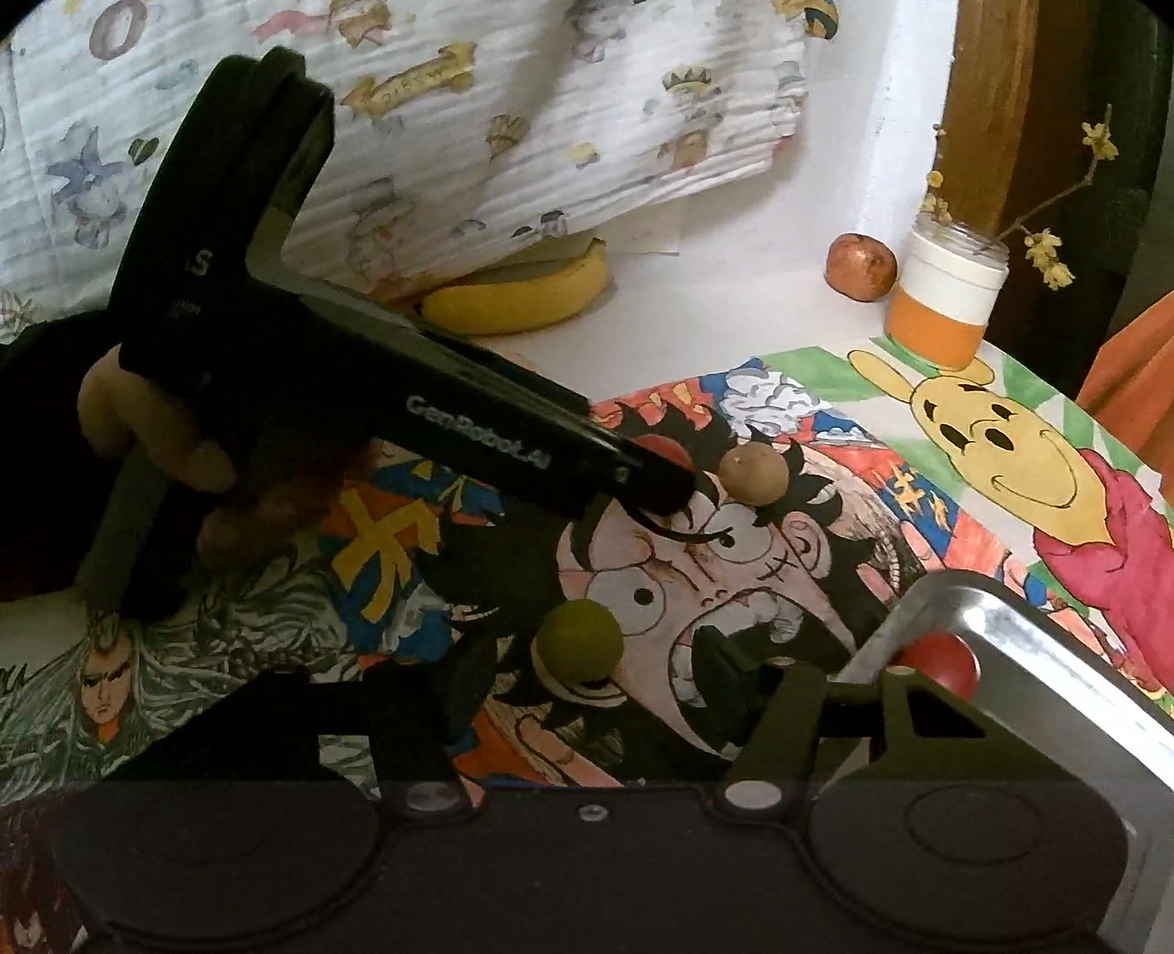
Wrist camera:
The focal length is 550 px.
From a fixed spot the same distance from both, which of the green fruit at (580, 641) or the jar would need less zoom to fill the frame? the jar
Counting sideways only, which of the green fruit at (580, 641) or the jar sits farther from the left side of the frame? the jar
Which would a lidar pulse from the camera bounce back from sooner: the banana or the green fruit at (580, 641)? the green fruit
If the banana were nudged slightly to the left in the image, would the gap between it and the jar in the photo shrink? no
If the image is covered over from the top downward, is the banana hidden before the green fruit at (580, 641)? yes
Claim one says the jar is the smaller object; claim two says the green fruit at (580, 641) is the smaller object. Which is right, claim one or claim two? claim two
